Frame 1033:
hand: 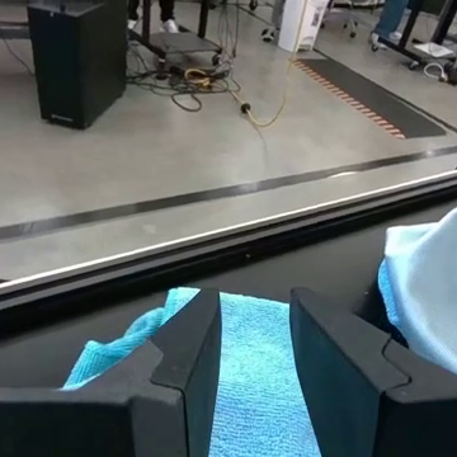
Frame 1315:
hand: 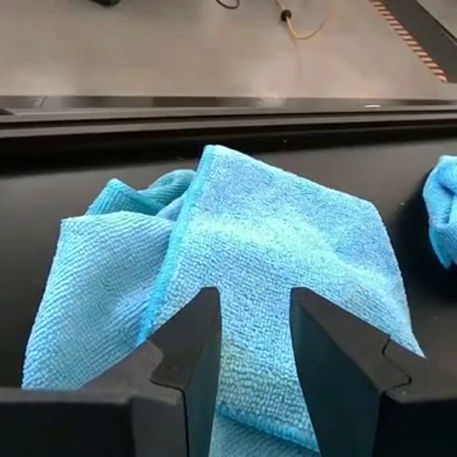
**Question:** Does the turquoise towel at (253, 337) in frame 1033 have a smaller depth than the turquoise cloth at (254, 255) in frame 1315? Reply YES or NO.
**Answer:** NO

